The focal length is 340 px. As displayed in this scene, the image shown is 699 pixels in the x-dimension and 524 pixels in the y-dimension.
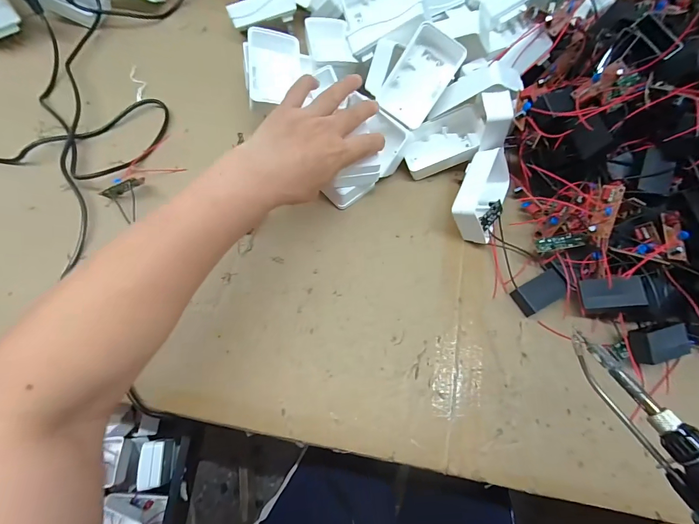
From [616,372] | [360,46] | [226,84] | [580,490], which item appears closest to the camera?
[616,372]

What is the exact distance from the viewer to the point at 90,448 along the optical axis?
0.597ft

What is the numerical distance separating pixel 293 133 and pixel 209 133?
0.610 feet

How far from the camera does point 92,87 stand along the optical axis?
1.390ft

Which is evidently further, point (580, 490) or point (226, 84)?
point (226, 84)

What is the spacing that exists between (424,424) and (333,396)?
8.3 cm

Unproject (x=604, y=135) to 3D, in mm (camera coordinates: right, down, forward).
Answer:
(241, -119, 318)

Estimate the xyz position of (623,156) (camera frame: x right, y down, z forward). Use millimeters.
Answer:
(296, -114, 363)

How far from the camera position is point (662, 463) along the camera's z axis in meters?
0.191

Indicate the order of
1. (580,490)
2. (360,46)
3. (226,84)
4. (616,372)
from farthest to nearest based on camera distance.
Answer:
1. (226,84)
2. (360,46)
3. (580,490)
4. (616,372)

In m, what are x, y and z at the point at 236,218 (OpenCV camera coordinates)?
(-0.080, -0.031, 0.240)

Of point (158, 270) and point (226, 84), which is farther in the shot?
point (226, 84)

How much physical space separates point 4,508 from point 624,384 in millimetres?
313

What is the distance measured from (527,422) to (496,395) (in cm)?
3.3

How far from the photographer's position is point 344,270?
346 millimetres

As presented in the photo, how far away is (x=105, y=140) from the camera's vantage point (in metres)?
0.394

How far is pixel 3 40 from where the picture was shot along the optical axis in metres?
0.438

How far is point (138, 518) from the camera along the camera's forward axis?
417mm

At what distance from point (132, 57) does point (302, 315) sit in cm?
42.0

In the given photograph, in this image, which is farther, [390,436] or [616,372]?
[390,436]

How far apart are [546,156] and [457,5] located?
218 millimetres

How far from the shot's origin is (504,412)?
30.1 centimetres

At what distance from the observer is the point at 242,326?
1.048 ft
